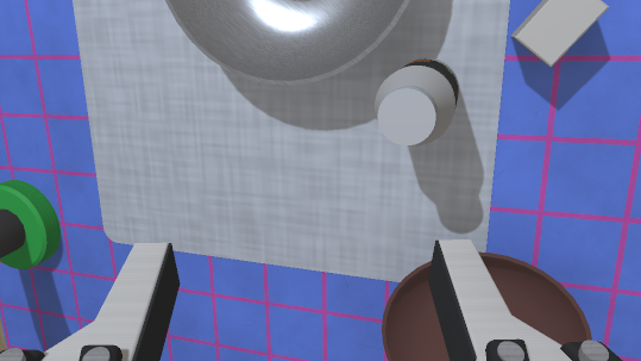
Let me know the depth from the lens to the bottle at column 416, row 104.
That's 25.7 centimetres.
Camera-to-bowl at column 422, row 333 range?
I'd estimate 41.0 centimetres.
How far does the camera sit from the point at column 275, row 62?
Roughly 35.6 centimetres.
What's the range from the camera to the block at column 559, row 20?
It's roughly 28.7 centimetres from the lens.
